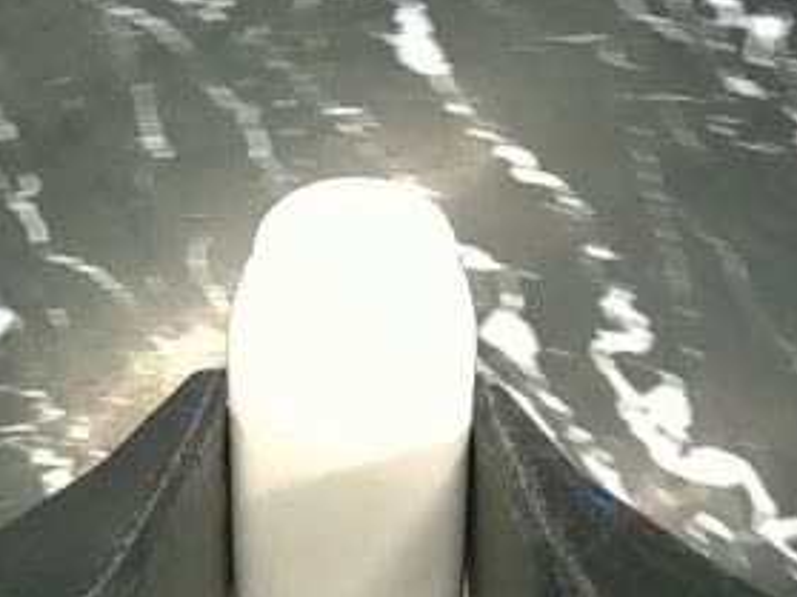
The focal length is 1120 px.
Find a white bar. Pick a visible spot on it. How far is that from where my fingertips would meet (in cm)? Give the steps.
Where the fingertips would meet: at (350, 406), depth ≈ 14.9 cm
White bar: at (349, 332), depth ≈ 12.4 cm
Ahead = object depth - fingertip depth = 12.4 - 14.9 = -2.5 cm
Right of the fingertips ≈ 0.0 cm
Down from the fingertips ≈ -1.1 cm
Straight-line distance = sqrt(ahead^2 + right^2 + down^2) = sqrt((-2.5)^2 + 0.0^2 + (-1.1)^2) = 2.7 cm
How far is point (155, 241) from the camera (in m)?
0.379
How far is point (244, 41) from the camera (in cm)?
39.6
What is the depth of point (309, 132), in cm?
39.4
